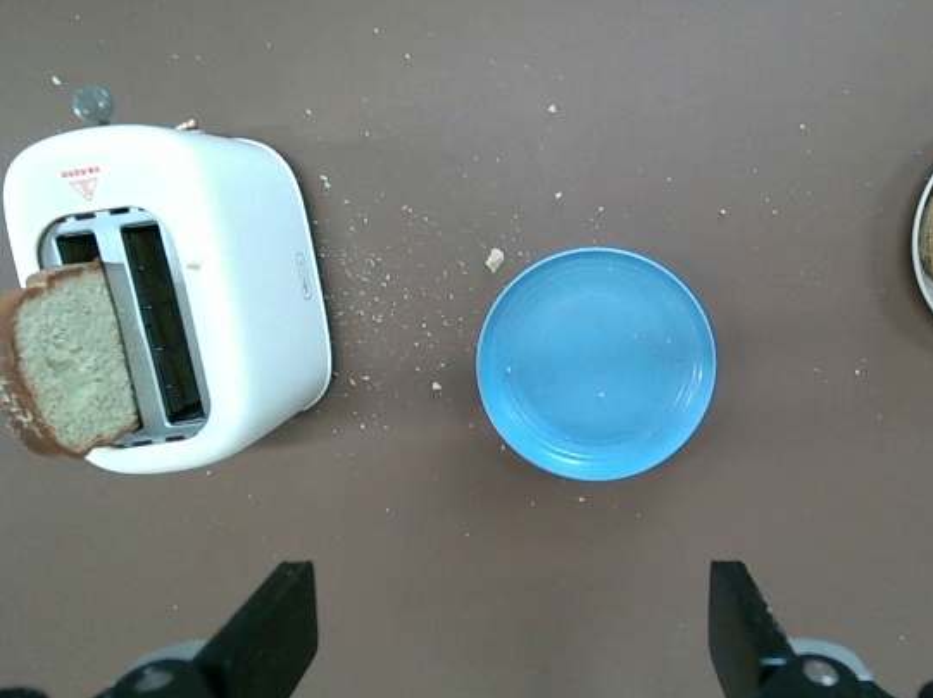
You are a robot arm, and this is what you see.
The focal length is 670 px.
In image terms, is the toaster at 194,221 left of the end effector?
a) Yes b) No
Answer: a) Yes
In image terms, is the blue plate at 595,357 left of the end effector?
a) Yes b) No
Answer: b) No
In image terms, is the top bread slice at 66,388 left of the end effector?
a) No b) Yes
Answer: b) Yes
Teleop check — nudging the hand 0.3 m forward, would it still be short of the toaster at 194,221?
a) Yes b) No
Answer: b) No
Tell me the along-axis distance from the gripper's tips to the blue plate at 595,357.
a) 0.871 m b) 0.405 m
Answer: b) 0.405 m
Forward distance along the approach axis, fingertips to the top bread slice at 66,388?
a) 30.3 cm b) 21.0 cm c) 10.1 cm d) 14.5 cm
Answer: b) 21.0 cm
